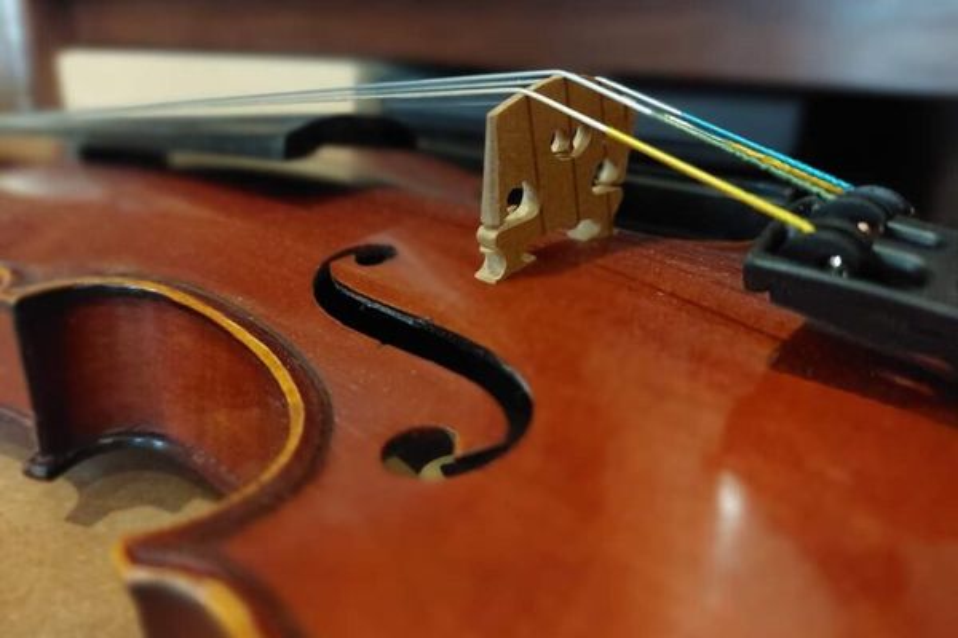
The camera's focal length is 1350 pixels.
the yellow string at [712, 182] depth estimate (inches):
7.7
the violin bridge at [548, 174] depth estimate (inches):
8.7
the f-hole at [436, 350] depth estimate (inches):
8.2
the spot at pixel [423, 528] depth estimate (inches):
6.3
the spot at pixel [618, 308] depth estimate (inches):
8.2
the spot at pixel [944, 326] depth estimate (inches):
7.0
